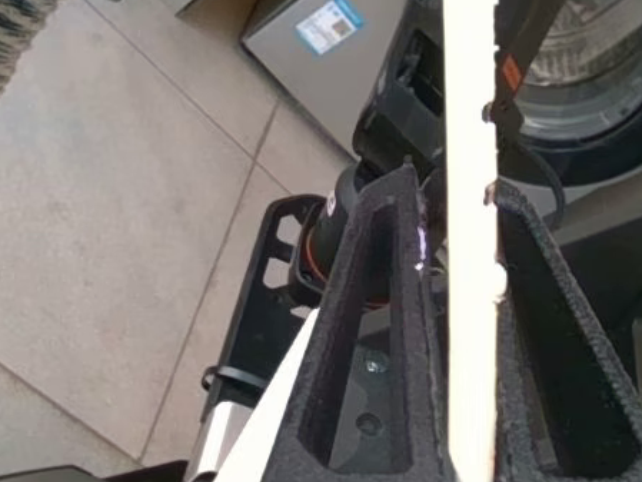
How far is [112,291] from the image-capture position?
1163 mm

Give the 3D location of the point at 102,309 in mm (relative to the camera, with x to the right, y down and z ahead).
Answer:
(-262, 82, 1137)

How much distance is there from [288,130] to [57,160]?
1.720 feet

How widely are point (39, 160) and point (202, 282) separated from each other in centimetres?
27.2

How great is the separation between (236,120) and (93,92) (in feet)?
0.957

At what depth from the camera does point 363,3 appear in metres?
1.475

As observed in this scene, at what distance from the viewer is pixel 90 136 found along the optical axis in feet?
4.133

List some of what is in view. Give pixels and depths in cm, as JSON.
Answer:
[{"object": "washing machine", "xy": [628, 39], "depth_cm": 135.5}]

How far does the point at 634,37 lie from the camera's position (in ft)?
4.445

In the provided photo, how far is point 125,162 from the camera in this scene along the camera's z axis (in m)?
1.289

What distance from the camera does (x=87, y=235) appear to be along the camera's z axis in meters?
1.178

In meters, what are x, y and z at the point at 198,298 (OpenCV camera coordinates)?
(-0.165, 0.077, 1.274)

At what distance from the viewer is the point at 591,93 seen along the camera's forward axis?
141.1 cm

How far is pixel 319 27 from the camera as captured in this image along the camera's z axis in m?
1.523
